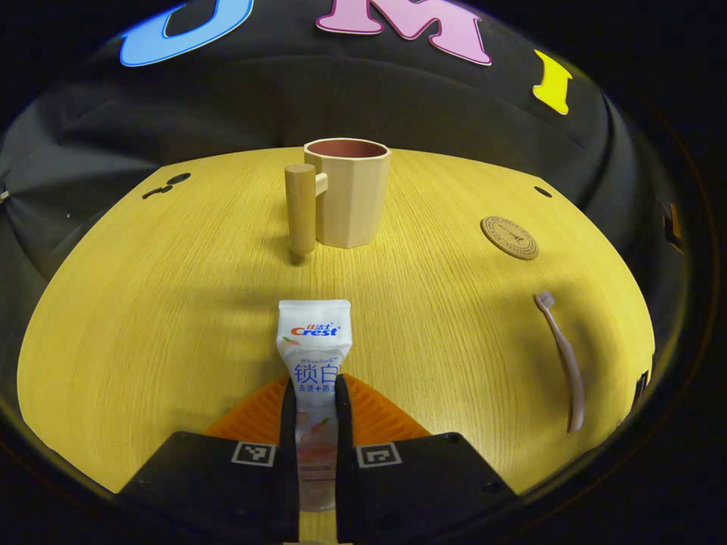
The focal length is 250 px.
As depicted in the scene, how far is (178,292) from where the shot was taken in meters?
0.187

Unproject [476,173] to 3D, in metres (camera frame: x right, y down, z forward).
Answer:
(0.270, -0.252, 0.472)

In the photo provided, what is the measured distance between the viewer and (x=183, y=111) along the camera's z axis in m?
0.301

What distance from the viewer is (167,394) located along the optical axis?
0.116 metres

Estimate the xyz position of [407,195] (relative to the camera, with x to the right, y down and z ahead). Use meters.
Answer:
(0.069, -0.129, 0.344)

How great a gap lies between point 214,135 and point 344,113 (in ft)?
0.983

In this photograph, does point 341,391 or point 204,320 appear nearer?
point 341,391

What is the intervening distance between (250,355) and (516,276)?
0.292 m

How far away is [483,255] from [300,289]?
21.3cm

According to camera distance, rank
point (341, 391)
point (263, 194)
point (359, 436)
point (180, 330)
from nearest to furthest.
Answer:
point (359, 436) < point (341, 391) < point (180, 330) < point (263, 194)

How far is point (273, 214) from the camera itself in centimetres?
28.0

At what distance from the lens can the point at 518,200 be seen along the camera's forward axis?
0.411 metres

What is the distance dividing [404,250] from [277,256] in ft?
0.431

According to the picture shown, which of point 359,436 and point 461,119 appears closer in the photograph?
point 359,436

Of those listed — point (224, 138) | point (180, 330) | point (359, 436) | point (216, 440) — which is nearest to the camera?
point (216, 440)

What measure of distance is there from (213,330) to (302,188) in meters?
0.147

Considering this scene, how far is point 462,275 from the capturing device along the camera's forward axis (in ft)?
0.784

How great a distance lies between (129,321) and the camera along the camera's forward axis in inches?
6.01

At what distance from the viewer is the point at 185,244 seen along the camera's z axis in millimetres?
233

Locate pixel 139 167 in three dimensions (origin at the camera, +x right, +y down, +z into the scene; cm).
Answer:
(-56.2, -32.7, 36.8)

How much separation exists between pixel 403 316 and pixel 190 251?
0.241 metres

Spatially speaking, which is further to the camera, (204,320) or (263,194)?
(263,194)

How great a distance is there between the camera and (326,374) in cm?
12.6
